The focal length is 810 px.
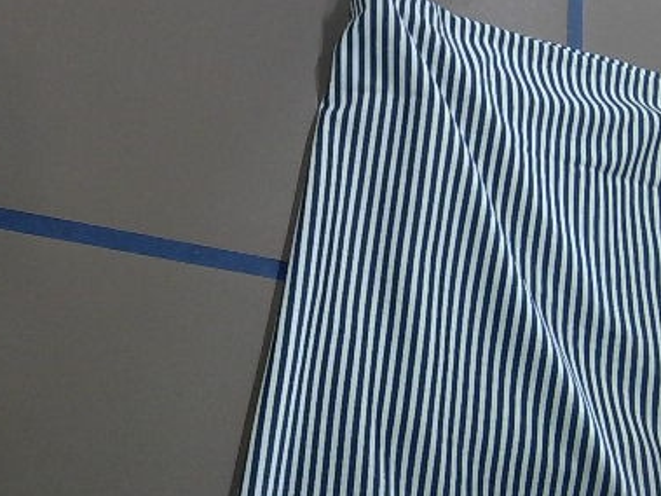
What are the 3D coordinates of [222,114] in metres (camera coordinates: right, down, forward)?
(-0.056, -0.069, 0.413)

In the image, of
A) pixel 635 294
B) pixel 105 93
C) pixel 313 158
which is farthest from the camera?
pixel 635 294

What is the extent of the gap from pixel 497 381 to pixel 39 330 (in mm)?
226

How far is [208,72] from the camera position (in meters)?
0.42

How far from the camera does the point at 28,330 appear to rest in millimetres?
362

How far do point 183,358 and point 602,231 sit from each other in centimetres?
24.0

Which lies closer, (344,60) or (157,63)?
(157,63)

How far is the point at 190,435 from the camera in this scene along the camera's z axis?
1.227ft

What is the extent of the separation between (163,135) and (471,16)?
195 millimetres

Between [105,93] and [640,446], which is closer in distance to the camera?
[105,93]

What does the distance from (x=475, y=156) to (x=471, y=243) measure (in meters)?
0.05

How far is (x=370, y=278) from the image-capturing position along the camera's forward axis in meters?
0.42

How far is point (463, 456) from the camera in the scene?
1.337ft

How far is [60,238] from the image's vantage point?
37.5 cm

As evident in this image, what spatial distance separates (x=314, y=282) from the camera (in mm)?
406

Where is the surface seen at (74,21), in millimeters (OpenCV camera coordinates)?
(-130, -115, 400)

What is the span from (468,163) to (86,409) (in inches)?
8.95

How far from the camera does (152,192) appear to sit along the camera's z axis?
1.289 feet

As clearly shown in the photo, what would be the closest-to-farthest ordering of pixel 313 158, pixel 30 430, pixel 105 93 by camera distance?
1. pixel 30 430
2. pixel 105 93
3. pixel 313 158

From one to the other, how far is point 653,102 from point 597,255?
10.9cm

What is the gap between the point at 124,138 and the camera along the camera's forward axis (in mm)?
395

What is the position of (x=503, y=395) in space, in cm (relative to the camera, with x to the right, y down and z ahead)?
(8.6, 7.4, 41.9)

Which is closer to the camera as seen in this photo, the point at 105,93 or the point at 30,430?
the point at 30,430
